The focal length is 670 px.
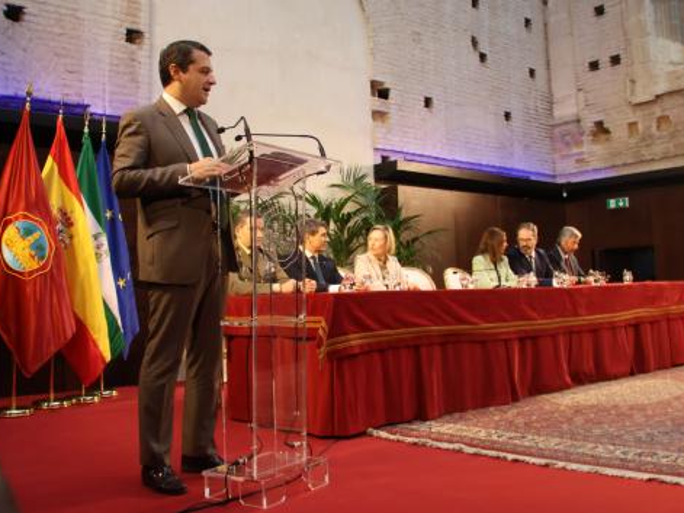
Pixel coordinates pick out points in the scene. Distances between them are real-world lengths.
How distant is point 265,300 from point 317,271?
225 centimetres

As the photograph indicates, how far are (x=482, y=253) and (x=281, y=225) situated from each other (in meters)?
3.72

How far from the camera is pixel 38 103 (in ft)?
18.9

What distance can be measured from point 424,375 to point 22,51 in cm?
460

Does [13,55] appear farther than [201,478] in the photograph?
Yes

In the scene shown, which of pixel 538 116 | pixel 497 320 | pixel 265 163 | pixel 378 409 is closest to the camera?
pixel 265 163

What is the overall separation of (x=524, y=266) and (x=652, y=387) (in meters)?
1.59

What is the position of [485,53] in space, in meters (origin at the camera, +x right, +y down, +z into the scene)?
(2.21, -3.13, 10.39)

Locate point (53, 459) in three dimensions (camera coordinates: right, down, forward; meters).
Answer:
(-1.31, 0.92, 2.98)

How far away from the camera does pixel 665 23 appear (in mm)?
10283

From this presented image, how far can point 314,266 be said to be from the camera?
4941mm

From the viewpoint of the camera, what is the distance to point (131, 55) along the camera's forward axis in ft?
21.4

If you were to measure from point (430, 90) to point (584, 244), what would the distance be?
11.1 ft

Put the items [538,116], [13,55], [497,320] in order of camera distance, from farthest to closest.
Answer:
[538,116], [13,55], [497,320]

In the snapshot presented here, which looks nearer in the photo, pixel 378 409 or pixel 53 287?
pixel 378 409

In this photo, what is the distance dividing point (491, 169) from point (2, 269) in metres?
7.65

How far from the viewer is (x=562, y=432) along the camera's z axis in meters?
3.39

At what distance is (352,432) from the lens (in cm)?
343

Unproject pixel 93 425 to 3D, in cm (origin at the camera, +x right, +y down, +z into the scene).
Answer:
(-147, 100, 390)

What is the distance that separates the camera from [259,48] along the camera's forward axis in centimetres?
743

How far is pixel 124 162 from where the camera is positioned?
2414mm

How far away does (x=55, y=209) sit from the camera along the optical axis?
188 inches

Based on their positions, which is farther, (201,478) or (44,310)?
(44,310)
